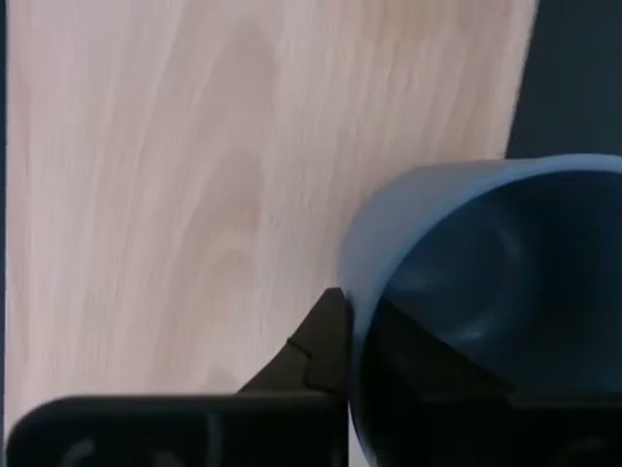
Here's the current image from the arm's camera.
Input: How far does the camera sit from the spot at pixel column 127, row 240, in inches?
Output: 7.0
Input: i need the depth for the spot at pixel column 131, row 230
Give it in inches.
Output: 7.0
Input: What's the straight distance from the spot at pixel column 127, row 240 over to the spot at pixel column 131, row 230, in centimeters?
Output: 0.5
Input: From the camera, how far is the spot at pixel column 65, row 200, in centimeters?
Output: 17.6
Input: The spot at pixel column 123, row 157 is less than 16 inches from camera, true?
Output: Yes
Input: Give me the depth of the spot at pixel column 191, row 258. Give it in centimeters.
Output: 17.8
